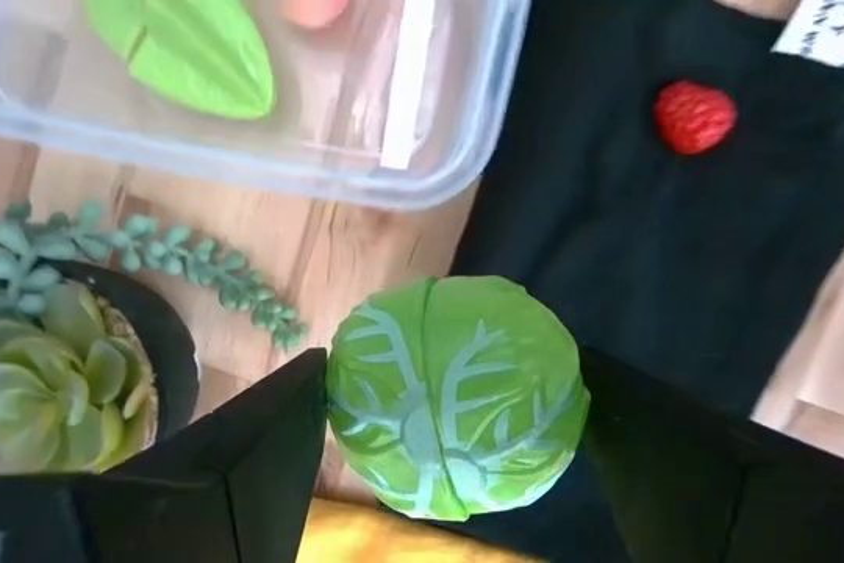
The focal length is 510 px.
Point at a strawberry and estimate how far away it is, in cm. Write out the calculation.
Position in the image: (694, 116)
Edges: (695, 83), (695, 154)
Apparent size = 154 − 83 = 71 px
Actual size ≈ 2.6 cm
Distance from the camera = focal length × actual size ÷ apparent size = 510 × 2.6 ÷ 71 = 18.7 cm
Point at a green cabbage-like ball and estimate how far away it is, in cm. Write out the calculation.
Position in the image: (450, 394)
Edges: (331, 428), (579, 366)
Apparent size = √((579 − 331)² + (428 − 366)²) = 256 px
Actual size ≈ 4.7 cm
Distance from the camera = focal length × actual size ÷ apparent size = 510 × 4.7 ÷ 256 = 9.4 cm
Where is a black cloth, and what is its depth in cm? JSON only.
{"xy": [635, 251], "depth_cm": 19.9}
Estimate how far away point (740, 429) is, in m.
0.068
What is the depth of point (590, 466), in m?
0.209
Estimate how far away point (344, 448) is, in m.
0.096
